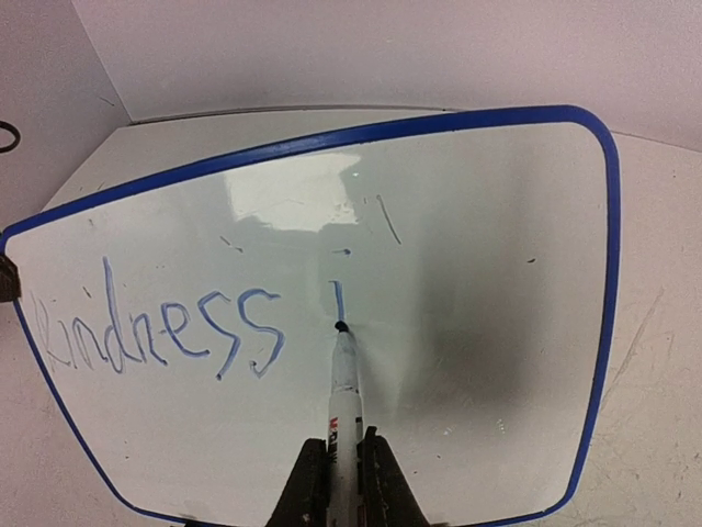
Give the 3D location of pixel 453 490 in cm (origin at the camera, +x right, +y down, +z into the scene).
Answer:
(5.6, 11.5, 16.3)

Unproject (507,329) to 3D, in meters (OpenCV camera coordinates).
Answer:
(0.063, 0.025, 0.133)

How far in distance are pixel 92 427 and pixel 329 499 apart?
18.8 centimetres

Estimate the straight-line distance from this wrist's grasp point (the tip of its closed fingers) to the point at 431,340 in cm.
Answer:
5.8

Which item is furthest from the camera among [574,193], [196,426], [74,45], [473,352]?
[74,45]

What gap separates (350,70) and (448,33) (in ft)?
0.527

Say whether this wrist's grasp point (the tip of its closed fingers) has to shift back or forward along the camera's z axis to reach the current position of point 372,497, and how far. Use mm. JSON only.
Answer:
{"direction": "back", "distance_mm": 27}

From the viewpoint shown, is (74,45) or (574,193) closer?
(574,193)

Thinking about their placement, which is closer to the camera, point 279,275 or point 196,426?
point 279,275

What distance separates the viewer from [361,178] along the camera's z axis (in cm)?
12.2

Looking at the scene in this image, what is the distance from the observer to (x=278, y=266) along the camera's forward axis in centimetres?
13.5

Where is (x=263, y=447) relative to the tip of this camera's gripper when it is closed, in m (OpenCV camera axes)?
(-0.040, 0.037, 0.071)

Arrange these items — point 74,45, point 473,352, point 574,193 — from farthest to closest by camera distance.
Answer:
point 74,45, point 473,352, point 574,193

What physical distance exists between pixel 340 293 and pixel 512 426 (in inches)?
3.90

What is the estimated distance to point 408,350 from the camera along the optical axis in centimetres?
14.0

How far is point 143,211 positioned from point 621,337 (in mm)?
330

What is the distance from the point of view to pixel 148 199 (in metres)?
0.132

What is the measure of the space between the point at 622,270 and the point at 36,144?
92.4cm

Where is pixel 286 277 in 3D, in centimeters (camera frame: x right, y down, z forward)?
(-2.0, 0.5, 13.6)

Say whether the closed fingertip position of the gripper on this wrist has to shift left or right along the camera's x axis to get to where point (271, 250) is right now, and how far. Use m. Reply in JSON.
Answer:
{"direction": "left", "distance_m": 0.028}

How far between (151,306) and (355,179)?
0.100m

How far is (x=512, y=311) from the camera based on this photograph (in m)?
0.130

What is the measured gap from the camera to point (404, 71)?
49.1 cm

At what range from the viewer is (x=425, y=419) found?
0.490 ft

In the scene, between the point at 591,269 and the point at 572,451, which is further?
the point at 572,451

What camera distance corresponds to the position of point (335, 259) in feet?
0.432

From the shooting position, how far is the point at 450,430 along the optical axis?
15.0 centimetres
